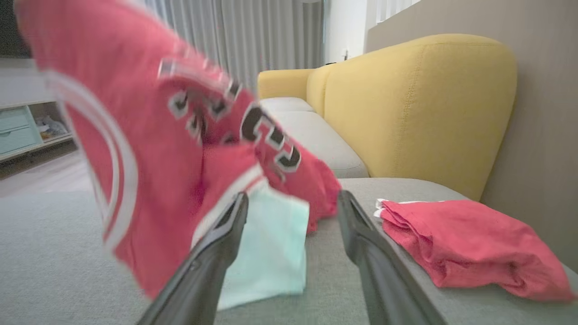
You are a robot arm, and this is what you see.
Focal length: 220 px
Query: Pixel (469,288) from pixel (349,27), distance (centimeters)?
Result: Around 229.5 centimeters.
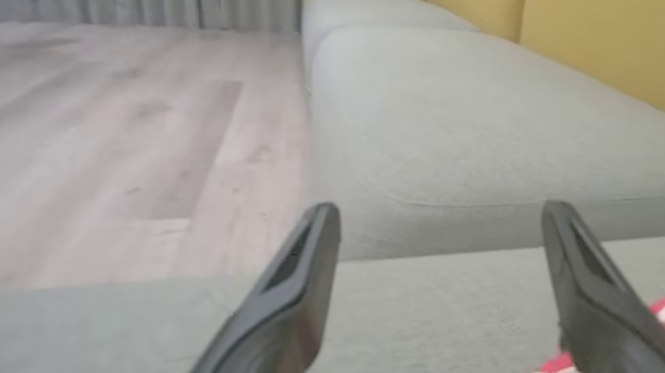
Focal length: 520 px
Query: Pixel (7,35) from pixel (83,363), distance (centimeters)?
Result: Around 323.7 centimeters.
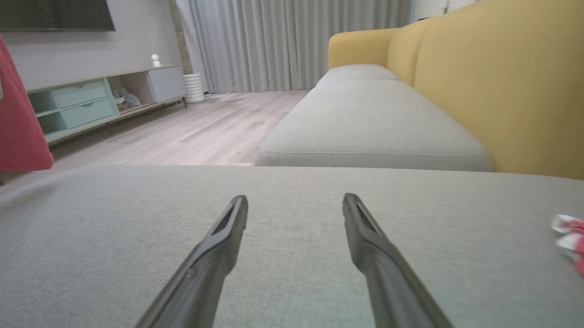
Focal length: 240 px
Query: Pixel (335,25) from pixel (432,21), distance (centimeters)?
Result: Around 222.3 centimeters.
